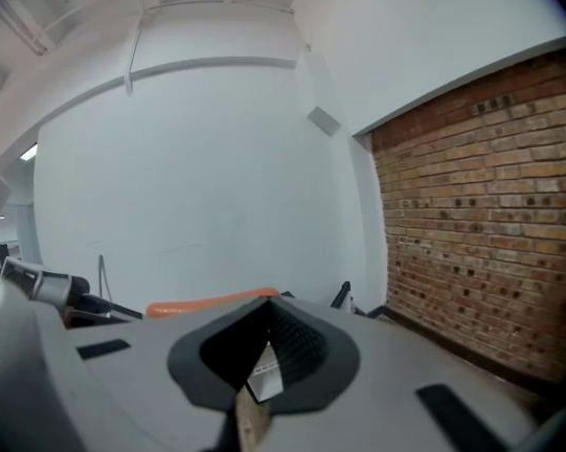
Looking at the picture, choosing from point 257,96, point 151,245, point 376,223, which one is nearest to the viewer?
point 151,245

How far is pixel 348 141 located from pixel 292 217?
63.5 cm

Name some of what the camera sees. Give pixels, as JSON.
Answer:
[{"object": "carrot", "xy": [208, 306]}]

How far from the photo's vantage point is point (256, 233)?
0.924 metres

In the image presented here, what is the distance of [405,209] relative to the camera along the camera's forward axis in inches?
34.30

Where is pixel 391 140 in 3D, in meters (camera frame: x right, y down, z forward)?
(0.699, -0.526, 0.819)

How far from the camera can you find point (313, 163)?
3.343ft

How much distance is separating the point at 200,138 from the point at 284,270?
3.150 feet

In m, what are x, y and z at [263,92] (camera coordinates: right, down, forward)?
(-0.123, -0.911, 0.866)

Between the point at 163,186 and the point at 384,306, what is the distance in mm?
1784

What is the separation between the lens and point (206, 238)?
83.0 cm

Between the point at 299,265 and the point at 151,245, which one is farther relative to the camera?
the point at 299,265

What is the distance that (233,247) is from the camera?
2.901 ft

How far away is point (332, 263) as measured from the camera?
1121mm

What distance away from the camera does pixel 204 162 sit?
0.793m

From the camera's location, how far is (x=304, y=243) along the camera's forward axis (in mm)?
1035

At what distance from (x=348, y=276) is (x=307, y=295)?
37.6 centimetres
